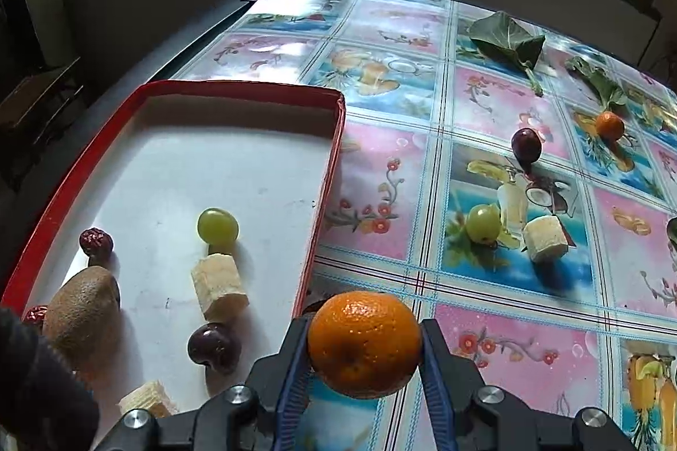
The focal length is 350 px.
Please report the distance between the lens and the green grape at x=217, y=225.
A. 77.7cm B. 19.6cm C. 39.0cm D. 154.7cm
B.
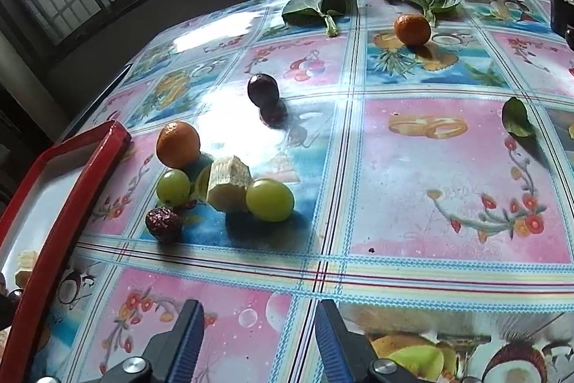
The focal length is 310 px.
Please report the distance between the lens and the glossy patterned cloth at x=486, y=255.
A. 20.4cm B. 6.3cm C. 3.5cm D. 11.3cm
D.
